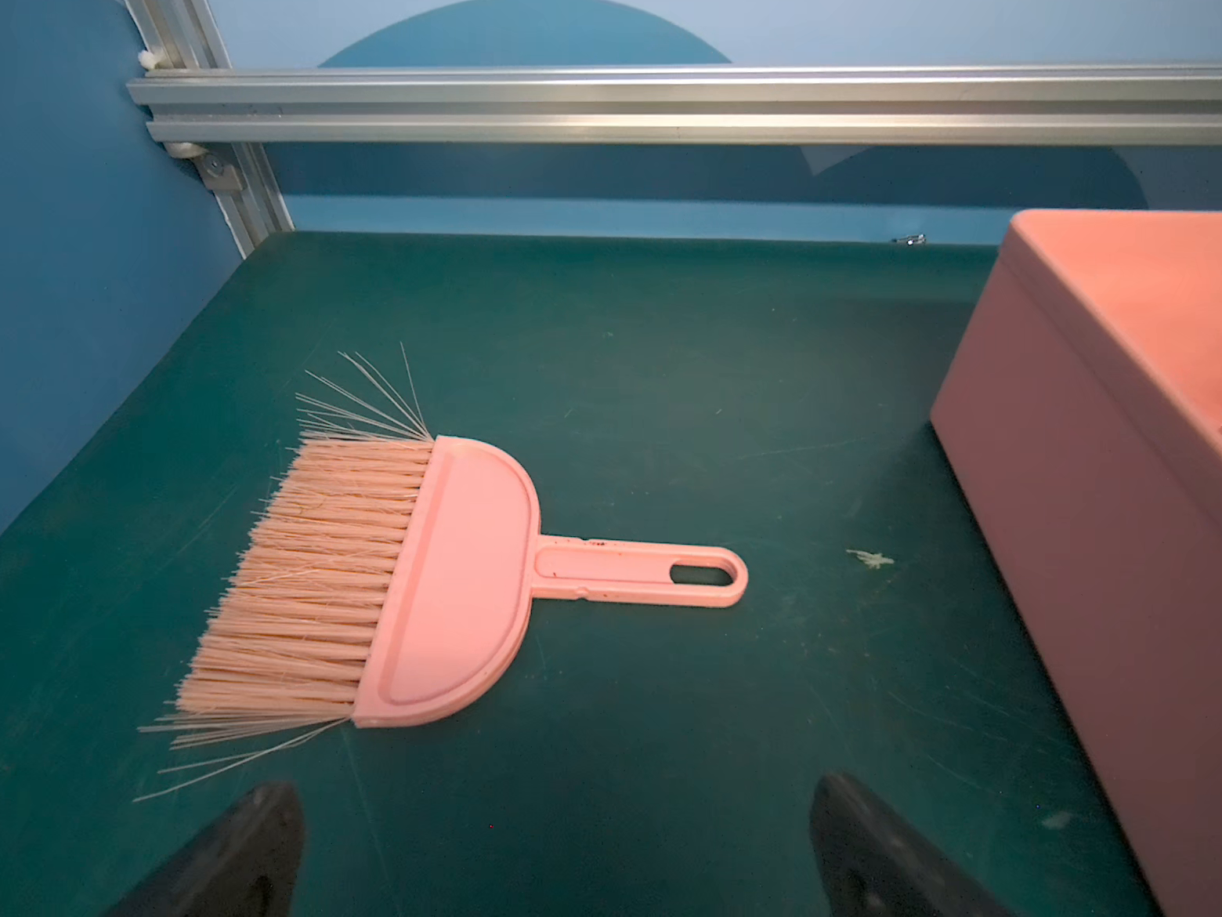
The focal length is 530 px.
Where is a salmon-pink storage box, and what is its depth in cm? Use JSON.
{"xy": [1140, 637], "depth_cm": 14.0}
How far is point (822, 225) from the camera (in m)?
0.384
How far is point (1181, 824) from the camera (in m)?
0.128
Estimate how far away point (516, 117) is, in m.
0.342
